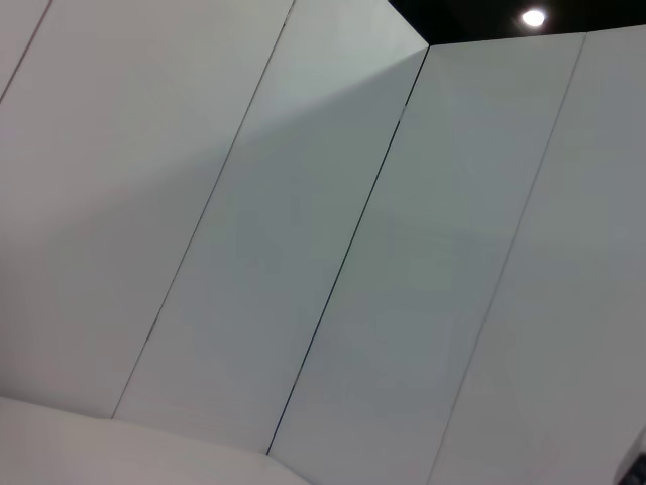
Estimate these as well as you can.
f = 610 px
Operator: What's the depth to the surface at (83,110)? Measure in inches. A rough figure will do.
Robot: 40
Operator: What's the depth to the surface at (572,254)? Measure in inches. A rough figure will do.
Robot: 43
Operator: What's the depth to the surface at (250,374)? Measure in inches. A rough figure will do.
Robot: 51
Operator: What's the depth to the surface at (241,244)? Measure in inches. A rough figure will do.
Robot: 49
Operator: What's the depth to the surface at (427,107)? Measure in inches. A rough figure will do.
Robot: 58
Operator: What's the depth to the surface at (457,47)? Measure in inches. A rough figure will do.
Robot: 59
